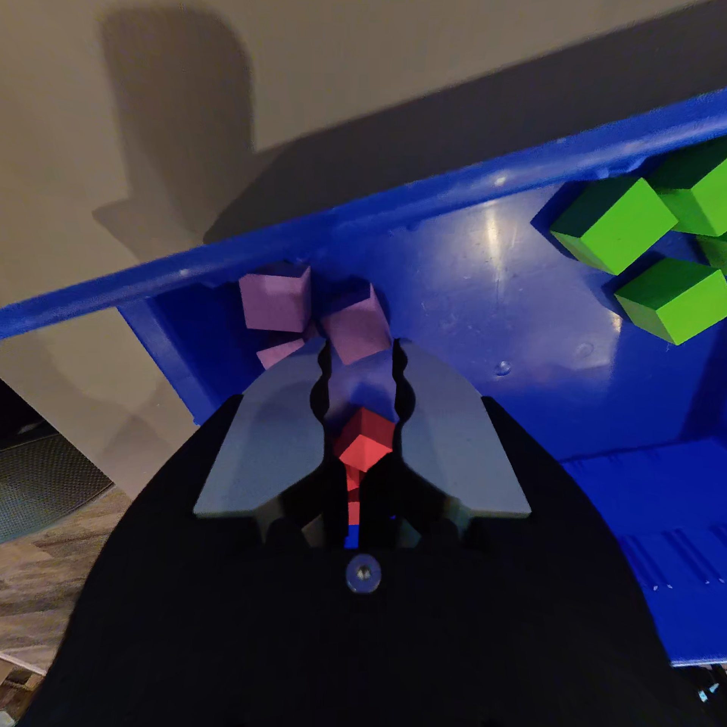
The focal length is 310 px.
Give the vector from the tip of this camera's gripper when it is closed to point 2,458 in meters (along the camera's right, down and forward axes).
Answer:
(-0.281, 0.083, 0.093)

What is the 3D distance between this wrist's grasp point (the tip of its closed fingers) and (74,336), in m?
0.165

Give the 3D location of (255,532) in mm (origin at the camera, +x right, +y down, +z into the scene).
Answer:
(-22, 35, 63)

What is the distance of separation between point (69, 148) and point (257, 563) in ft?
0.587

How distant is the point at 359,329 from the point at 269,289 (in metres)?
0.042

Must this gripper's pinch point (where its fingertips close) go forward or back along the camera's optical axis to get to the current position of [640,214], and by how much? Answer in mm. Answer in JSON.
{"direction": "back", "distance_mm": 32}

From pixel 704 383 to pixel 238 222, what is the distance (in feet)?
0.897

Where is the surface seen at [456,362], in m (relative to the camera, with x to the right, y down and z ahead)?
(0.054, -0.001, 0.176)

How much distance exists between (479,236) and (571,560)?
0.422 ft

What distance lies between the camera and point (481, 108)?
11.9 cm

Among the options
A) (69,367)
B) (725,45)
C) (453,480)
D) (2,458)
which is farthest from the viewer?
(2,458)

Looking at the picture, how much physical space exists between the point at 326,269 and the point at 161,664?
0.456ft

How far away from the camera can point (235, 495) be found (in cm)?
6.6

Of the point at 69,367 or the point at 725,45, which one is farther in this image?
the point at 69,367

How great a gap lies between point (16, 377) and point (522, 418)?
315 millimetres

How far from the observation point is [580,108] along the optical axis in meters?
0.119

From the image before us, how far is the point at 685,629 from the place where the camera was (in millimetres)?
141

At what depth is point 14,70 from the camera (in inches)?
4.52

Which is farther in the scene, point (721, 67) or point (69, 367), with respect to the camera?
point (69, 367)

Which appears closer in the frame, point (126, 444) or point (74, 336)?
point (74, 336)

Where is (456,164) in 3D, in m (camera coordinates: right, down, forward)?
(0.039, -0.084, 0.129)

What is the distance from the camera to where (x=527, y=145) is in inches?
4.92

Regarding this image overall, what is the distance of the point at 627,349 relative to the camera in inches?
6.70

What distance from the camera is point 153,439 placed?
21.1cm

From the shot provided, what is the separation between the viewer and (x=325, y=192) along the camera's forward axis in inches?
5.30

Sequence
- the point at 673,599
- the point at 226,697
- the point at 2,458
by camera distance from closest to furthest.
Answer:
the point at 226,697 < the point at 673,599 < the point at 2,458

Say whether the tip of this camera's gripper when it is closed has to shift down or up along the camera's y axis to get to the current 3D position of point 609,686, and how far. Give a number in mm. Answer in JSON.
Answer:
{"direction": "down", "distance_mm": 50}
